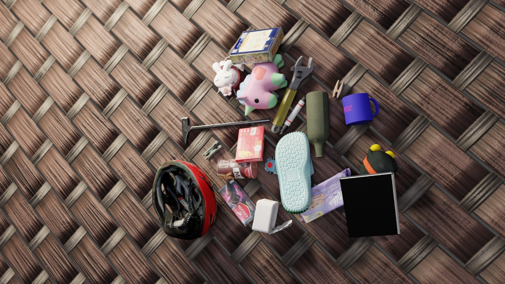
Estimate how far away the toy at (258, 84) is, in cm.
120.1
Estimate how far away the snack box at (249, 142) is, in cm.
119.8
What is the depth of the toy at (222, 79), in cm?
121.9
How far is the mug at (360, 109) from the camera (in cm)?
111.6
